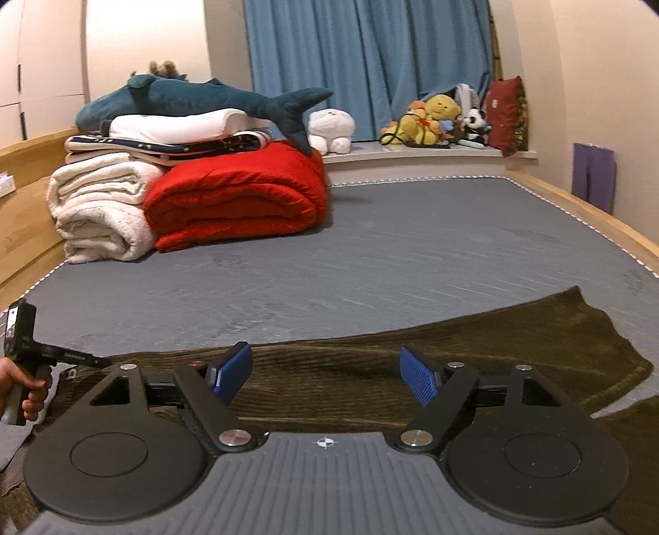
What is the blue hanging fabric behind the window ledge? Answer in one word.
Curtain
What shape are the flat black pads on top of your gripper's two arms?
Round, like discs
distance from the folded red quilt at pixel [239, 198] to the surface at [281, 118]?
The 3D distance between the folded red quilt at pixel [239, 198] and the surface at [281, 118] comes to 337 mm.
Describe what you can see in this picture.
Your gripper is over a grey-covered bed with brown corduroy clothing spread across it, while folded bedding, a sea-animal plush and other soft toys sit towards the back, and a hand holds a black device at the left.
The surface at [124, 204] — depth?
Along the camera's viewing axis, the surface at [124, 204] is 966 mm out.
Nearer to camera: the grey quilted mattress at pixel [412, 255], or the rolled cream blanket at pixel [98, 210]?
The nearer to the camera, of the grey quilted mattress at pixel [412, 255] and the rolled cream blanket at pixel [98, 210], is the grey quilted mattress.
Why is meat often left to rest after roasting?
So it keeps its juices
